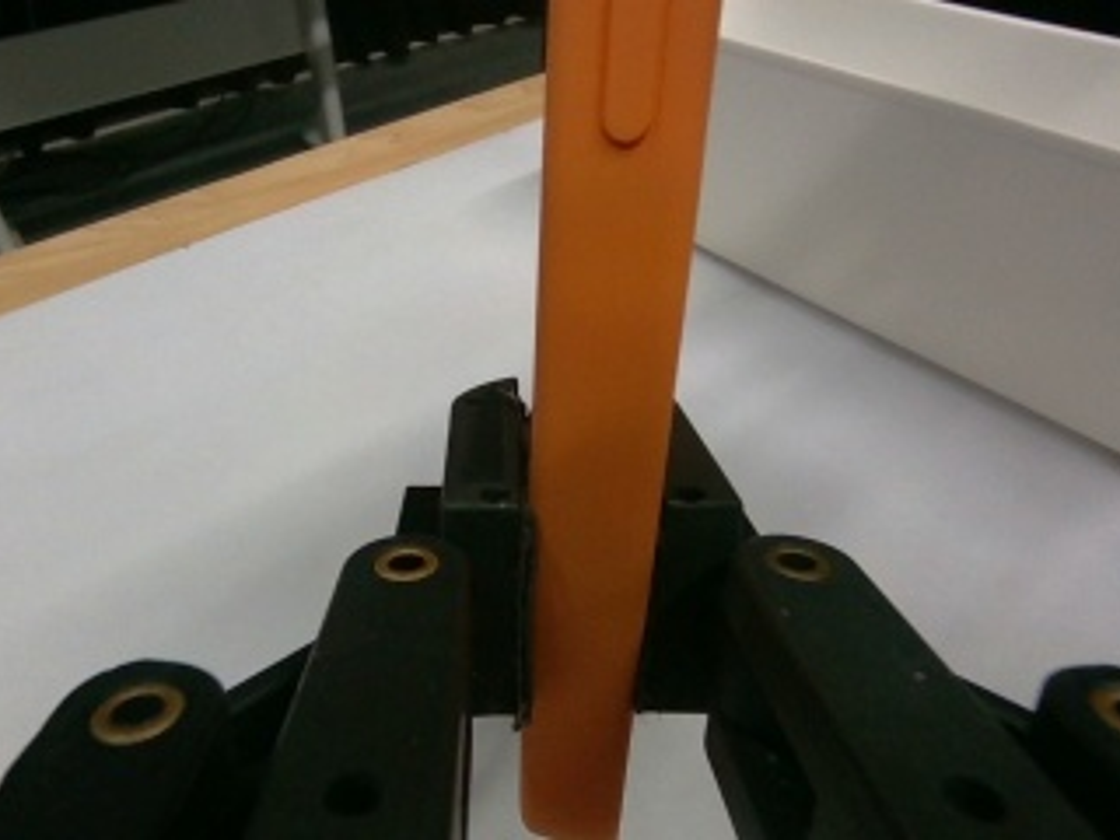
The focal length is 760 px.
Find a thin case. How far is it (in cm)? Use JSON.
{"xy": [610, 351], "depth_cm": 6.8}
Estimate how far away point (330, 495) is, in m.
0.251
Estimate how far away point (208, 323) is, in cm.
32.2
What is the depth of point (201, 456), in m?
0.265
